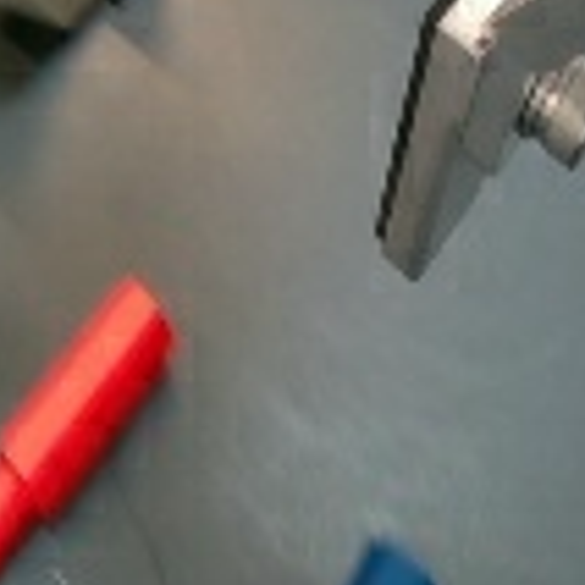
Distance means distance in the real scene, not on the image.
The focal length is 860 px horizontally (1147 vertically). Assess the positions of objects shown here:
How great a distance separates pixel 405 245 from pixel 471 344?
16.1cm

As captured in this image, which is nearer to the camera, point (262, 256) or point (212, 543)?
point (212, 543)

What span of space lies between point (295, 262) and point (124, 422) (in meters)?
0.070

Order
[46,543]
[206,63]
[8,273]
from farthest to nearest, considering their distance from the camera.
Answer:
[206,63]
[8,273]
[46,543]

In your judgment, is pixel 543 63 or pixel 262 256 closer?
pixel 543 63

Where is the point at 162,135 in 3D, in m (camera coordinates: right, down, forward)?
(-0.047, -0.042, 0.305)

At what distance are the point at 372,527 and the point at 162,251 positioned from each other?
94mm

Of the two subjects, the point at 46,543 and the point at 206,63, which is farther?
the point at 206,63

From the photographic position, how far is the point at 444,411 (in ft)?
0.908

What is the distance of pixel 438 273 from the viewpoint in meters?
0.295

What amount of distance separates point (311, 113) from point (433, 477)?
0.107m

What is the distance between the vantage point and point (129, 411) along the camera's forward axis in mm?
264

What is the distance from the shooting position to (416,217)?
126 millimetres

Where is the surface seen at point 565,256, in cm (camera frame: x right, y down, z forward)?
(9.1, -1.0, 30.3)

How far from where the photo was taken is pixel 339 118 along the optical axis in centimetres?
31.5

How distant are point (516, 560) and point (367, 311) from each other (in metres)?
0.070

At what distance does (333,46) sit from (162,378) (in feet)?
0.398

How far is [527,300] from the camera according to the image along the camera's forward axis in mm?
295

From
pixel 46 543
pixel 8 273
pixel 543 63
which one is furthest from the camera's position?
pixel 8 273

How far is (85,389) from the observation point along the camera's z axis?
0.244 meters

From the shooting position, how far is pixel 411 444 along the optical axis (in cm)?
27.2

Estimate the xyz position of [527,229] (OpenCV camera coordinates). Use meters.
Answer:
(0.079, -0.017, 0.306)

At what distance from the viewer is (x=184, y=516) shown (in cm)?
25.5
